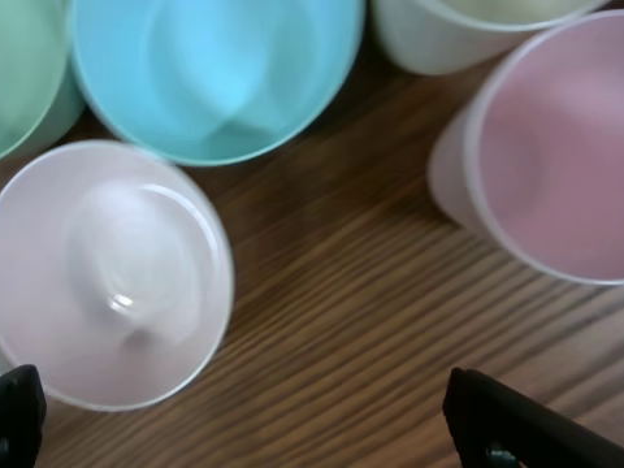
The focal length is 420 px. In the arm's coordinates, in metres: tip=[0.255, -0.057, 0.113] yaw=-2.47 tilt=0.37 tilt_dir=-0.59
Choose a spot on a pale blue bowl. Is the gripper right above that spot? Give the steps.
Pale blue bowl: at (211, 73)
Going straight down, the gripper lands at: (285, 281)
Error right in the image ≈ -0.039 m
Error up in the image ≈ 0.107 m
Image right, in the arm's axes = (cos(yaw), sin(yaw)) = (cos(-2.47), sin(-2.47)) = (-0.783, -0.622)
Image up, in the arm's axes = (-sin(yaw), cos(yaw)) = (0.622, -0.783)
Move = error right · image right + error up · image up = -0.039 · (-0.783, -0.622) + 0.107 · (0.622, -0.783) = (0.097, -0.060) m
Target = tip + move = (0.255, -0.057) + (0.097, -0.060) = (0.352, -0.117) m
Distance to move = √(0.097² + (-0.060)²) = 0.114 m
Lined up (within 0.02 m)? 0.114 ≥ 0.02, so no
